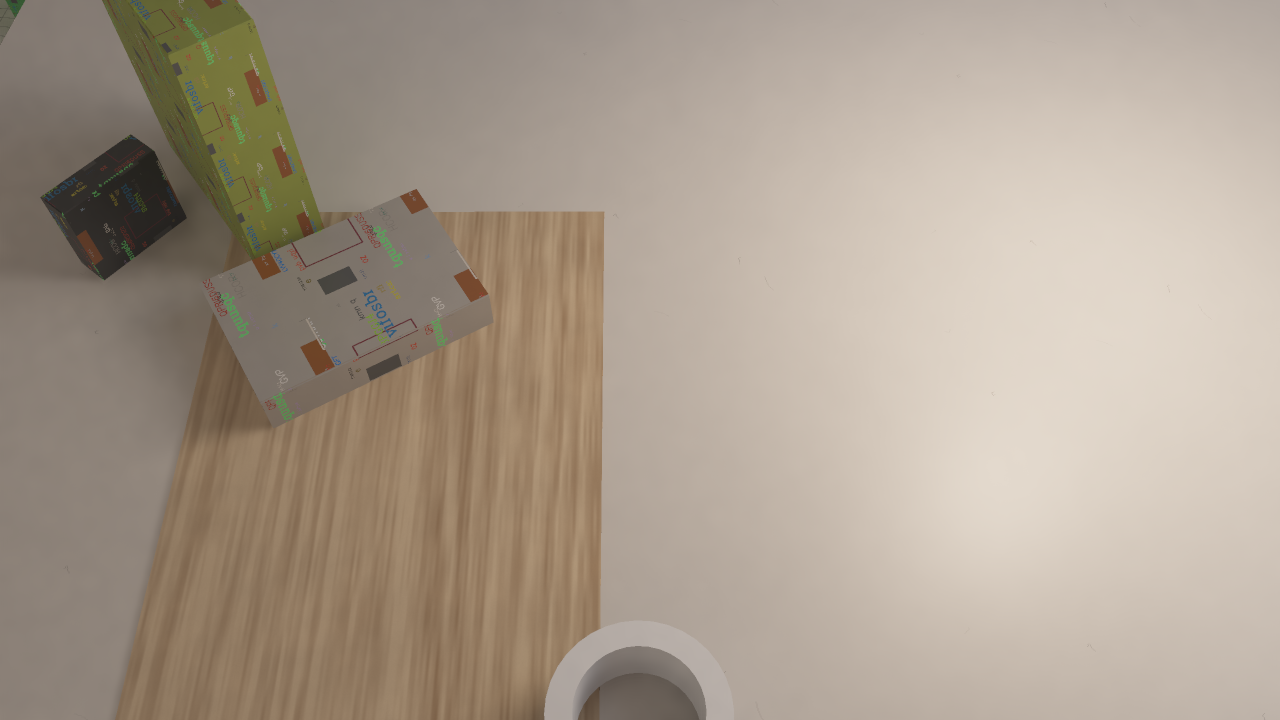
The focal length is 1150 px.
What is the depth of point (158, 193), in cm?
87.2
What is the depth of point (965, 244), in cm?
90.2
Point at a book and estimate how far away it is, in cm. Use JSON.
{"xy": [346, 305], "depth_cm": 82.0}
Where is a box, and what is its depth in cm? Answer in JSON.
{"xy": [221, 114], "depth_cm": 75.2}
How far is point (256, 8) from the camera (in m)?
1.049
